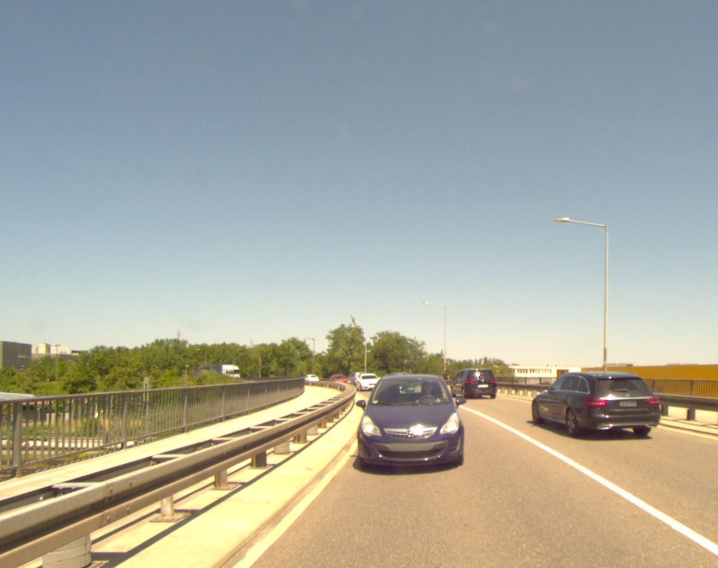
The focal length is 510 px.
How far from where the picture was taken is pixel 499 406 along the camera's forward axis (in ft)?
66.8

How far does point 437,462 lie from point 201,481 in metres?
3.35

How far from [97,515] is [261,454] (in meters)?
3.38

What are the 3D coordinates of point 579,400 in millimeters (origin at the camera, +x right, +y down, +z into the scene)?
(4571, 2332, 9758)

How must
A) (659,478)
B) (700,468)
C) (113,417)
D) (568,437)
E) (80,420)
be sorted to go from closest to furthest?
(659,478)
(700,468)
(80,420)
(113,417)
(568,437)

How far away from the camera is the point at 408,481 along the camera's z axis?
7308mm

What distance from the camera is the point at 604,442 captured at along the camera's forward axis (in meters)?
9.65

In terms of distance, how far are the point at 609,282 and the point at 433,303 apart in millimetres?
30271

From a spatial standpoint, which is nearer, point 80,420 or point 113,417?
point 80,420

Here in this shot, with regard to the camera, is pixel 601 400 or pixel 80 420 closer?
pixel 80 420

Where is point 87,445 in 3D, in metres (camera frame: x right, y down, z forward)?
(-4.06, 2.49, 8.31)

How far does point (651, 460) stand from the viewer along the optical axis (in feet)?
25.1

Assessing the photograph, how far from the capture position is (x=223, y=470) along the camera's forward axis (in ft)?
18.5

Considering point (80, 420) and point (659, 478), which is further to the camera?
point (80, 420)

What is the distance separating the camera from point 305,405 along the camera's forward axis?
869 inches

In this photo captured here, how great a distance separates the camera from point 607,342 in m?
23.2

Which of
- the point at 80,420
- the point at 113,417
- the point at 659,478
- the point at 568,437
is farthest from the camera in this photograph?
the point at 568,437

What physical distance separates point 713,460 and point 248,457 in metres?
7.28

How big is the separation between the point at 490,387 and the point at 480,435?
13.5 meters

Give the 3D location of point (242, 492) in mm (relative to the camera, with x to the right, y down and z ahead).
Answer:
(-1483, 2699, 6642)

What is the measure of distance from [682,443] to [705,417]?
491 centimetres

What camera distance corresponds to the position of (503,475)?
7.24 metres

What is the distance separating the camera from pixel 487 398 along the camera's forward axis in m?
26.1
